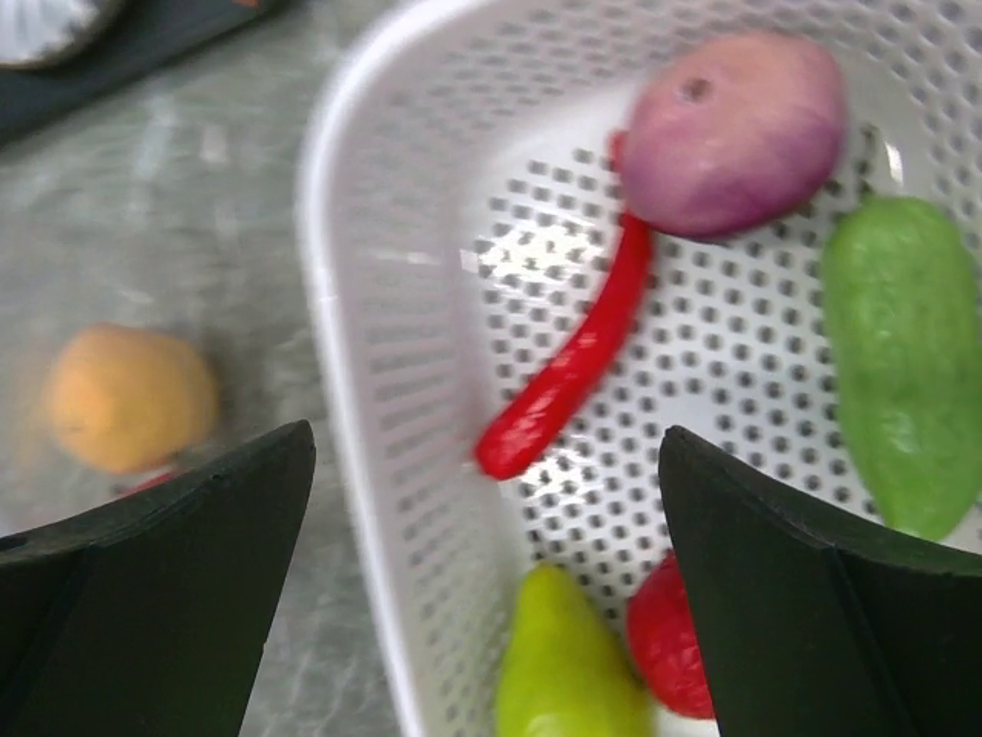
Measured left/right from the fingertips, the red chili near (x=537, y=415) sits 0.020 m to the right.
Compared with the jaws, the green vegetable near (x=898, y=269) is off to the right.
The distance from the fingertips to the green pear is 0.147 m.
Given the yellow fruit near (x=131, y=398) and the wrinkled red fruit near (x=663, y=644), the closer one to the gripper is the wrinkled red fruit.
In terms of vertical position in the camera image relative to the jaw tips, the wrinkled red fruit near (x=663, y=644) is further down.
